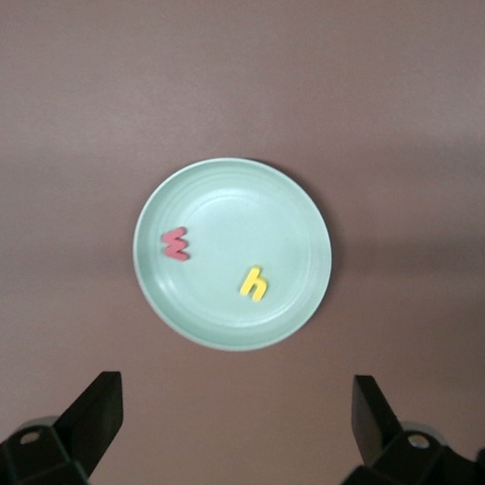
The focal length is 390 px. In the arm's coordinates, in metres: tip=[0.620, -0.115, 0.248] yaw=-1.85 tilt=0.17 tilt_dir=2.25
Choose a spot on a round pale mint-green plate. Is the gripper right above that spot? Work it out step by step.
Round pale mint-green plate: pixel (247, 217)
Spot straight below the gripper: (276, 252)
Error right in the picture: about -0.029 m
Error up in the picture: about 0.037 m
Picture right, in the arm's axes = (cos(yaw), sin(yaw)) = (cos(-1.85), sin(-1.85)) = (-0.276, -0.961)
Picture up, in the arm's axes = (-sin(yaw), cos(yaw)) = (0.961, -0.276)
Move = error right * picture right + error up * picture up = -0.029 * (-0.276, -0.961) + 0.037 * (0.961, -0.276) = (0.044, 0.018) m
Goal = tip + move = (0.620, -0.115) + (0.044, 0.018) = (0.664, -0.097) m
Length of the move = sqrt(0.044^2 + 0.018^2) = 0.048 m
Lined up (within 0.02 m)? 0.048 >= 0.02, so no
